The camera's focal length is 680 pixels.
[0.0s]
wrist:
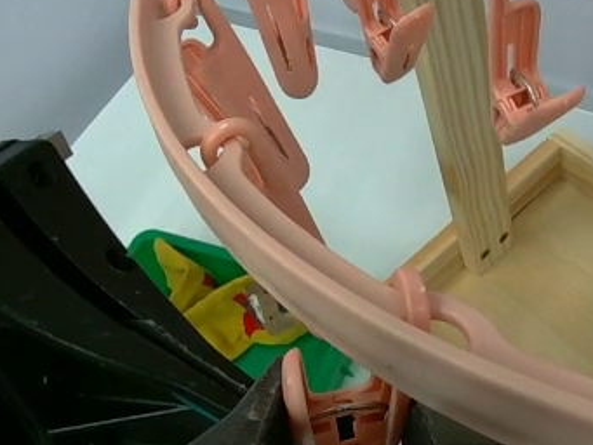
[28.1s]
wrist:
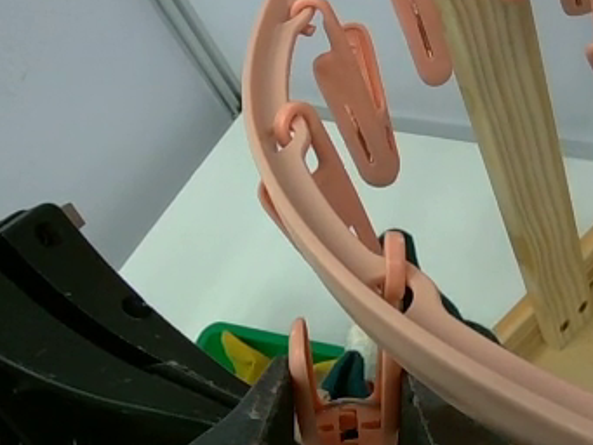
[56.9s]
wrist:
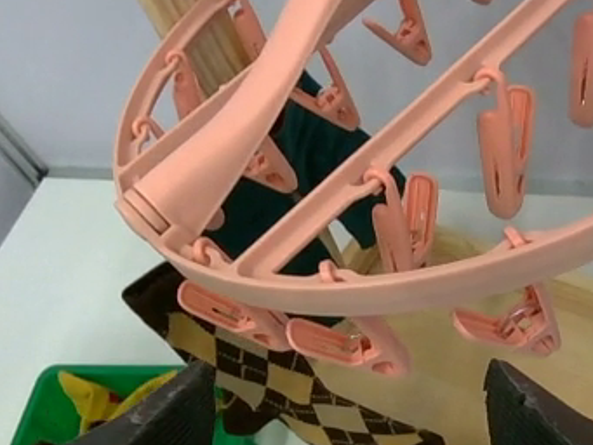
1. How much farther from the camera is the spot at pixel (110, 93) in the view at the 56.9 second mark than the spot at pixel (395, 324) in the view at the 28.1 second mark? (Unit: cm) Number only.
78.6
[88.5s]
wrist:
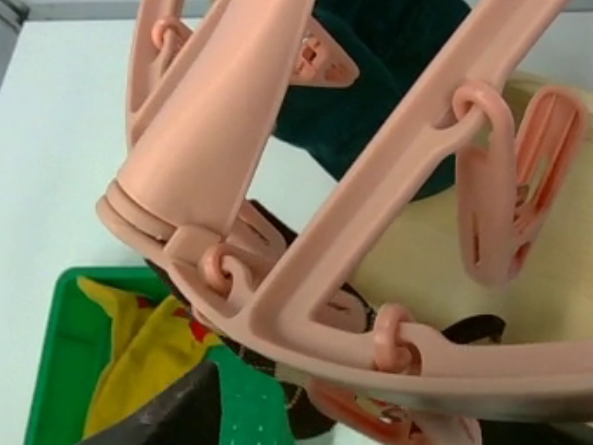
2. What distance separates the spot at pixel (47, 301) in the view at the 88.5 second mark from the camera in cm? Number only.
72.5
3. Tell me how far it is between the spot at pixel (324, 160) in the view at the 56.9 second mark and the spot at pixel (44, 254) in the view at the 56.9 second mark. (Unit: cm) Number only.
54.7
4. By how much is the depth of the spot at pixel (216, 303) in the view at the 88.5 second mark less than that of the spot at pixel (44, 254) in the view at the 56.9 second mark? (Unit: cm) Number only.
78.7
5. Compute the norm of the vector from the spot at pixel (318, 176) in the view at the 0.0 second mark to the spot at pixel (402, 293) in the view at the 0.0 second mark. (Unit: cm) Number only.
60.1
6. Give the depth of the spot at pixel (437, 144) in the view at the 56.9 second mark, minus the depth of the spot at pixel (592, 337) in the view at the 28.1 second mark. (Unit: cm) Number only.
25.2
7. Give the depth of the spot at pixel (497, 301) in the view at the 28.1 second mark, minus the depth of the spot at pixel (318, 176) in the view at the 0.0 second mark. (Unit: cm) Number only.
-11.7
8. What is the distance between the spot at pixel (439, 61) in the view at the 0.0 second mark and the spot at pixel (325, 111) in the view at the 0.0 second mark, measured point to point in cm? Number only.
36.8
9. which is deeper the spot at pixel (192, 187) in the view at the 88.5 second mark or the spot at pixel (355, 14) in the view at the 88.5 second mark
spot at pixel (355, 14) in the view at the 88.5 second mark
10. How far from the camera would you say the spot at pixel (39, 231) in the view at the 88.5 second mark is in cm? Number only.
76.3
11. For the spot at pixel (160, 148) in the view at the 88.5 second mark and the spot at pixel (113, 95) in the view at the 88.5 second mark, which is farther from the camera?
spot at pixel (113, 95) in the view at the 88.5 second mark
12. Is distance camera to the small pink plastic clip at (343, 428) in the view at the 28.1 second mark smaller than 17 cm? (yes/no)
yes
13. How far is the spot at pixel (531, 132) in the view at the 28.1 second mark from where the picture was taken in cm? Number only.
38.8
